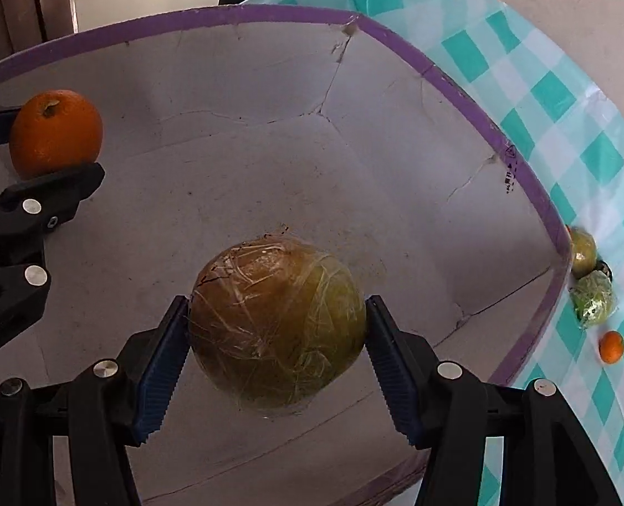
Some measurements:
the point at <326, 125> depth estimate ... 31.5 cm
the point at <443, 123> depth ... 22.9 cm
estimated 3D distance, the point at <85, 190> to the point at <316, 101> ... 24.3 cm
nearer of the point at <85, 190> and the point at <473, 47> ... the point at <85, 190>
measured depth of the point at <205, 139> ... 26.9 cm
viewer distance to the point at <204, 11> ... 17.6 cm
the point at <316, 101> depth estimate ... 30.4 cm
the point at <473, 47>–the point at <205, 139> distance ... 33.5 cm
